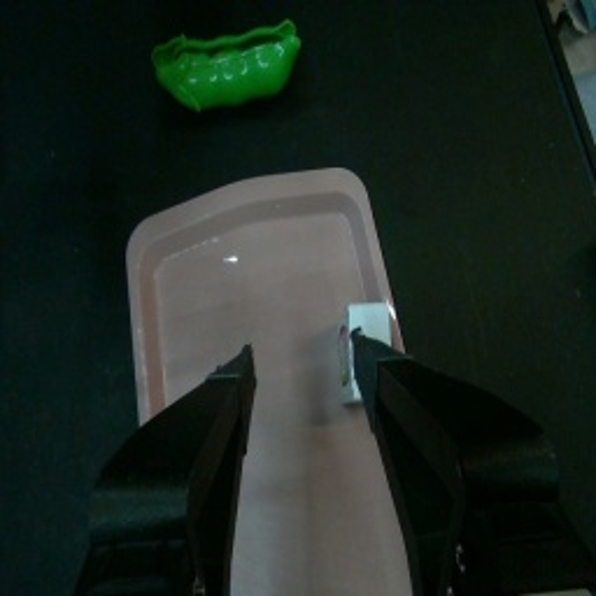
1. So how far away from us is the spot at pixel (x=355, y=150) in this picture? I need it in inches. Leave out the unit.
8.5
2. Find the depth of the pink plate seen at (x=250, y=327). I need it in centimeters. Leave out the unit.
19.8
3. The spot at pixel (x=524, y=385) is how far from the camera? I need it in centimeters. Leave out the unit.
19.5
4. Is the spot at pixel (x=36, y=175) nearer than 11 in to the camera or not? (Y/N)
Y.
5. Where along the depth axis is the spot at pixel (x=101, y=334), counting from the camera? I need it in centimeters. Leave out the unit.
19.8
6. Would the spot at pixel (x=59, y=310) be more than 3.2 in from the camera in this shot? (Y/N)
Y.
